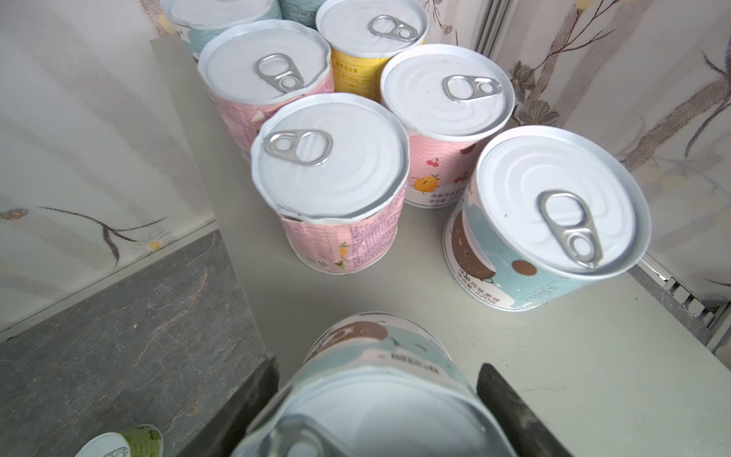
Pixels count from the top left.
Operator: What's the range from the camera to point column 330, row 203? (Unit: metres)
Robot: 0.114 m
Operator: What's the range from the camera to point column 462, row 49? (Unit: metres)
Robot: 0.158 m
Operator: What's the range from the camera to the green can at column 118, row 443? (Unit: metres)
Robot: 0.369 m
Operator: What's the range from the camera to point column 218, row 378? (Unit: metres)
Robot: 0.453 m
